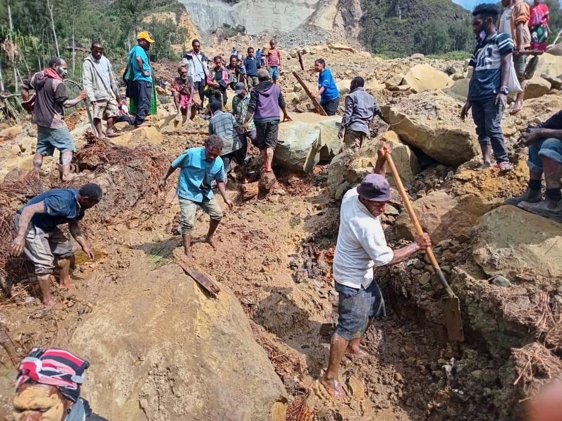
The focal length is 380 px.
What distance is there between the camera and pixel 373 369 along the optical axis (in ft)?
11.0

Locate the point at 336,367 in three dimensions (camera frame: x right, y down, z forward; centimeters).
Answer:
(46, 129, 309)

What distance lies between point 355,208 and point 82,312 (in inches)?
114

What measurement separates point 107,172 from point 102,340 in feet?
11.3

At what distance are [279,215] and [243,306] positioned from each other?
2.02 m

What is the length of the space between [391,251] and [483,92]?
226cm

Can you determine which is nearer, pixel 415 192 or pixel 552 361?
pixel 552 361

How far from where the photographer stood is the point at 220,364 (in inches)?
114

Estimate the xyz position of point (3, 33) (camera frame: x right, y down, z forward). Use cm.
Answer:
(-1389, -885, 1878)

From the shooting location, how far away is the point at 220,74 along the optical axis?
31.4 ft

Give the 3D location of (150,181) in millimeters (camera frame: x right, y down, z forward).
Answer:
(-2161, -478, 6230)

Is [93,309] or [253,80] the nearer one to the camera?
[93,309]

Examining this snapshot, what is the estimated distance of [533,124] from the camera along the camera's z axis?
4.78m

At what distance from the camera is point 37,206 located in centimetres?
361

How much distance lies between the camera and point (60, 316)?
383 centimetres

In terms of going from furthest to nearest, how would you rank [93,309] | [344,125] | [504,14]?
[344,125]
[504,14]
[93,309]

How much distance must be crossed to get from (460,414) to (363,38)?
52.5 m

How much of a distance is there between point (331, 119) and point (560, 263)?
4.96 meters

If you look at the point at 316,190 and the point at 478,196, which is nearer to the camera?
the point at 478,196

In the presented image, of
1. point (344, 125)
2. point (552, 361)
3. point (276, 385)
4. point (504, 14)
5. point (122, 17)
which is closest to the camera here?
point (552, 361)

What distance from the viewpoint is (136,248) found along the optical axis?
4.92 metres

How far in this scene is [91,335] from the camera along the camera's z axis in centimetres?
308

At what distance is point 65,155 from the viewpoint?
5.23 metres
